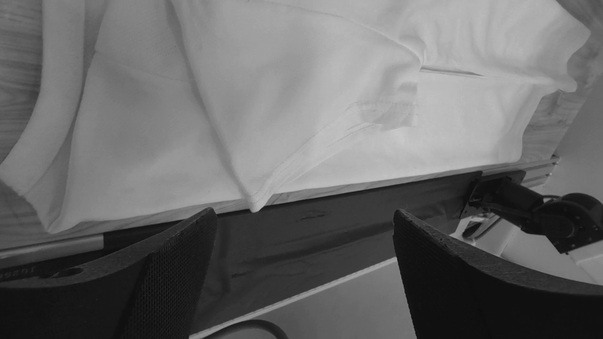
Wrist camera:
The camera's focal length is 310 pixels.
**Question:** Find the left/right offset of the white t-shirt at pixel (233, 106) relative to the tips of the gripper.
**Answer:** 4.5 cm to the left

